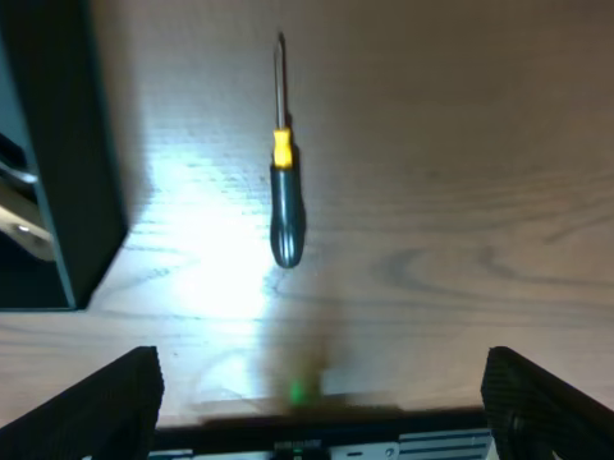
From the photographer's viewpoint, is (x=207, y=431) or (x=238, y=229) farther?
(x=207, y=431)

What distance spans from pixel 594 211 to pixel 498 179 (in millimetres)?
88

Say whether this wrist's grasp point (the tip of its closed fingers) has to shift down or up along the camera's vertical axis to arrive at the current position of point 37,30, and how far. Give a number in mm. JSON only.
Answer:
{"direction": "up", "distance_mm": 122}

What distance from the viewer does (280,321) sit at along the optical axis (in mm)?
346

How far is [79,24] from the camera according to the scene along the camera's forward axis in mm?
222

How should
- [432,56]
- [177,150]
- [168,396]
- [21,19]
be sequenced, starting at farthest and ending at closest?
[168,396] → [177,150] → [432,56] → [21,19]

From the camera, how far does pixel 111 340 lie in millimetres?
346

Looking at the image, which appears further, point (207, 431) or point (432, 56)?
point (207, 431)

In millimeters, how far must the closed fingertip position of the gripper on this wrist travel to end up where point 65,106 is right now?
192

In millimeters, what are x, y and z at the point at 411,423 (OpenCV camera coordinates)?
(106, 196, 415)

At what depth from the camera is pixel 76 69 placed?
0.219 metres

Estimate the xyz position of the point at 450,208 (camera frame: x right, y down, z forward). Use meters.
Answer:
(0.106, -0.015, 0.300)

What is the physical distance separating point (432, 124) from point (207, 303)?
21.5cm

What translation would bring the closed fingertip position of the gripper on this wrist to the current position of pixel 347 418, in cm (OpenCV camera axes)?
(3.8, 15.6, 32.3)

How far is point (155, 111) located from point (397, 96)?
0.490 feet

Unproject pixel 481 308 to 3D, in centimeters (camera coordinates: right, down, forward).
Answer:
(15.1, 6.8, 35.3)

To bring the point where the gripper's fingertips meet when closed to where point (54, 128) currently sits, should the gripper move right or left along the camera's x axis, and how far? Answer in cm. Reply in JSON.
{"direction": "left", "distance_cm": 12.1}

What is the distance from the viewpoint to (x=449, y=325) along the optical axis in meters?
0.360

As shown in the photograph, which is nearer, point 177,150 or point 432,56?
point 432,56

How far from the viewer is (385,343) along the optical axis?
0.366 meters

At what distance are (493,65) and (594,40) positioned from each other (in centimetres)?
6.3

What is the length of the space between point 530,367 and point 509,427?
18 millimetres

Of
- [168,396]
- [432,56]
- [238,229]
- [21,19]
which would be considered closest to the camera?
[21,19]

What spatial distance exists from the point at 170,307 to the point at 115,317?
0.045m

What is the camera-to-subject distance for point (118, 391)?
8.5cm

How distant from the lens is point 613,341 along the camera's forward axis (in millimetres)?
385

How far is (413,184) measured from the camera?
28.9 centimetres
